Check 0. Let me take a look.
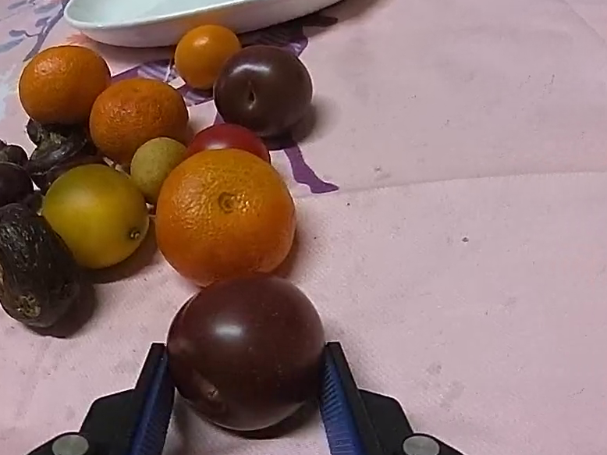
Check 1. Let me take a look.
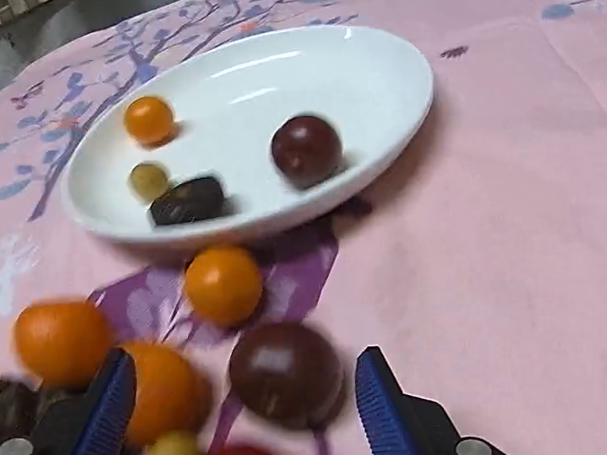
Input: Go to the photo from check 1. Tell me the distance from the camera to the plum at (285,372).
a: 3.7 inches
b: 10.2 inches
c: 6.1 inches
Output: c
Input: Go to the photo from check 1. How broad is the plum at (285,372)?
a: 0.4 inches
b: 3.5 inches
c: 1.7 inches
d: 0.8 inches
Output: c
